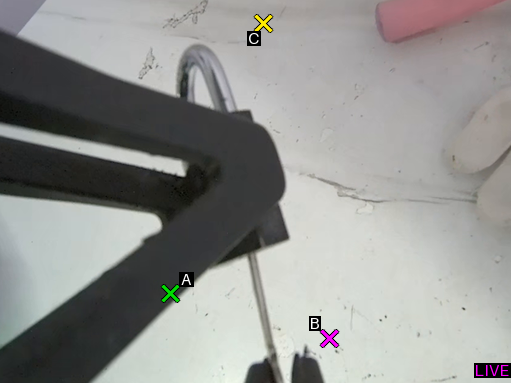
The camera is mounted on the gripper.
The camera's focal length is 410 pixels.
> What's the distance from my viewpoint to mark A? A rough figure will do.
Approx. 67 mm
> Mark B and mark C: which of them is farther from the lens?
Mark C
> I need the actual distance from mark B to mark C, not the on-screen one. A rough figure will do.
Approx. 222 mm
